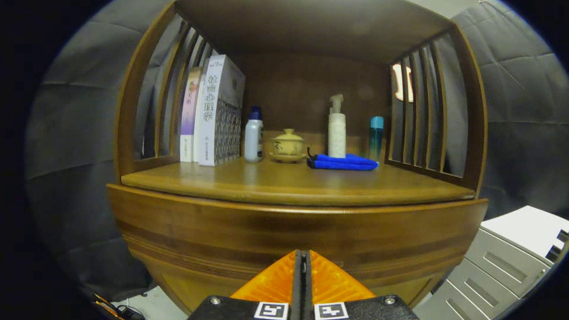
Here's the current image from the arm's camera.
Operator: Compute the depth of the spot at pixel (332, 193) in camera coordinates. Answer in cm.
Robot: 20.3
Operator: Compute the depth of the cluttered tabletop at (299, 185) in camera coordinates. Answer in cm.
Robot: 23.6
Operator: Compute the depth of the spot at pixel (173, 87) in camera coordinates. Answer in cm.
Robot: 31.9
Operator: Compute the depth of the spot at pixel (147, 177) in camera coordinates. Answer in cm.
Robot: 22.6
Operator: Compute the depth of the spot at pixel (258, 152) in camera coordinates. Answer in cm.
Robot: 42.5
